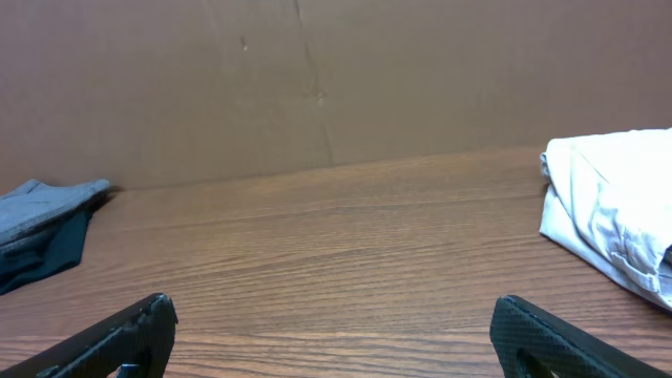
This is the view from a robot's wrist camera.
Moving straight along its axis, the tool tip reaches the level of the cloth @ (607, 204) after 0.204 m.
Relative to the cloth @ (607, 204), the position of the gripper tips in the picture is lower.
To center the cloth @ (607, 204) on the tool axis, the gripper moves 0.249 m to the right and 0.070 m down.
